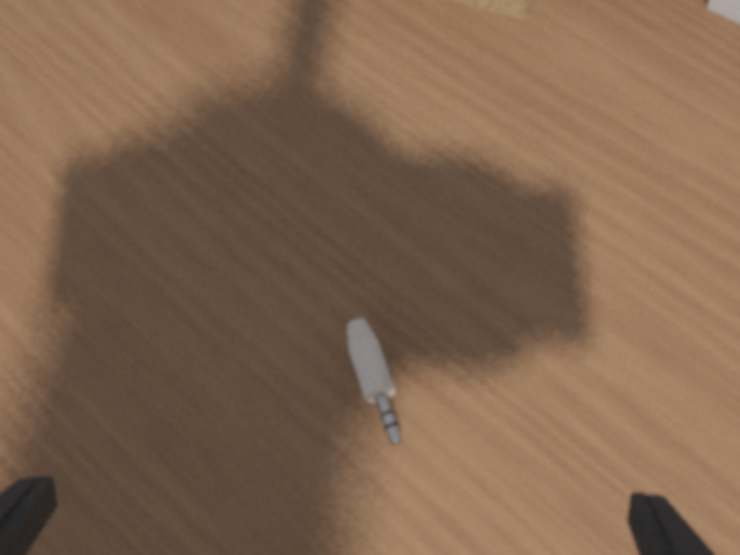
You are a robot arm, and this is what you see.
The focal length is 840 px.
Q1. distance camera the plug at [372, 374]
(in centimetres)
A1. 22.3 centimetres

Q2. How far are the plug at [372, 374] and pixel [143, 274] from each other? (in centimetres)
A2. 8.1 centimetres

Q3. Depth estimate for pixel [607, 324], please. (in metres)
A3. 0.229 metres

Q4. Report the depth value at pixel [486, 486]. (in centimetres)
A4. 21.4 centimetres

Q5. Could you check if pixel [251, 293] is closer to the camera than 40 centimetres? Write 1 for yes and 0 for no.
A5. 1

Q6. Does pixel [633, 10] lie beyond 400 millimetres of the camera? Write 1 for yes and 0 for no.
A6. 0

